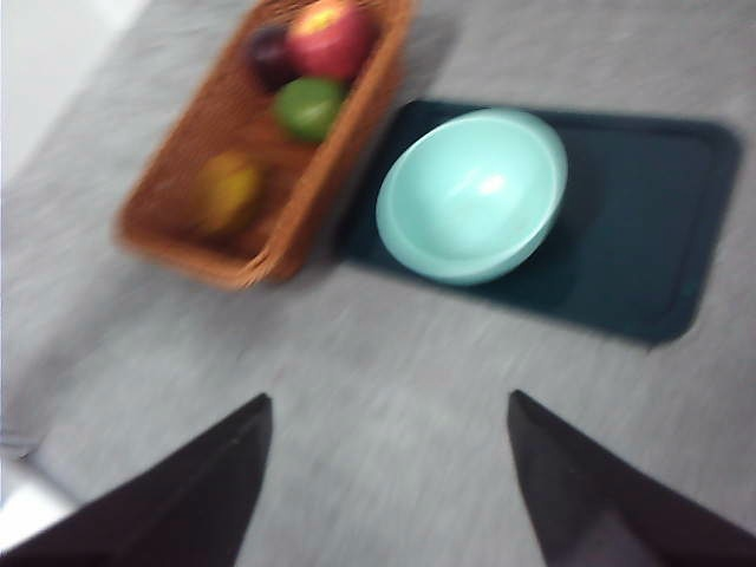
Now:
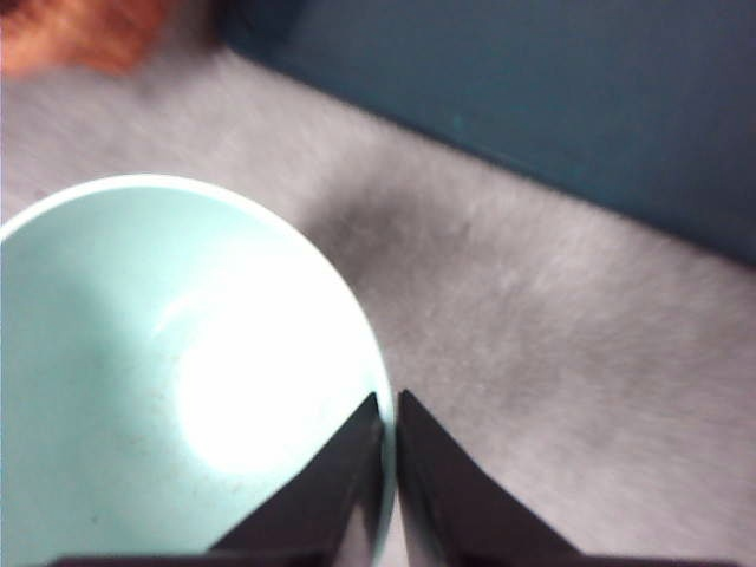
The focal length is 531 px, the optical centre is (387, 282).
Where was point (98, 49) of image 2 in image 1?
[280, 271]
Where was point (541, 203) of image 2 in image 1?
[518, 322]
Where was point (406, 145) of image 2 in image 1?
[442, 300]
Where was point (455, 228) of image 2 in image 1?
[473, 341]
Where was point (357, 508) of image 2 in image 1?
on the gripper
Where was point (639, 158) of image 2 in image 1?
[564, 293]
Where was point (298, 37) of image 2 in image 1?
[379, 252]
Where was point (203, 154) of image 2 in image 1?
[332, 318]
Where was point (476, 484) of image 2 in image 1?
on the gripper
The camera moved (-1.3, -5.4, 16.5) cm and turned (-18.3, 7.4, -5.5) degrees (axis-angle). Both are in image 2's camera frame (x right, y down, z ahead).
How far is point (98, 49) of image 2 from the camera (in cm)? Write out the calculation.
Same point in image 1: (280, 271)
Lens distortion: small
Without the rotation = (280, 271) rotated by (18.3, -7.4, 5.5) degrees = (207, 75)
Shift in x = 207 - 98 = 109 px
Pixels from centre = 207 - 387 = -180 px
Depth = (focal length * move right - pixels from centre * move ahead) / shift = (531 * (-1.3) - (-180) * 16.5) / 109 = (-690.3 - (-2970)) / 109 = 2279.7 / 109 = 20.9 cm
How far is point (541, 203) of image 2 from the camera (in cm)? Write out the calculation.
Same point in image 1: (518, 322)
Lens distortion: small
Without the rotation = (518, 322) rotated by (18.3, -7.4, 5.5) degrees = (453, 160)
Shift in x = 453 - 541 = -88 px
Pixels from centre = 453 - 387 = 66 px
Depth = (focal length * move right - pixels from centre * move ahead) / shift = (531 * (-1.3) - 66 * 16.5) / (-88) = (-690.3 - 1089) / (-88) = -1779.3 / (-88) = 20.2 cm
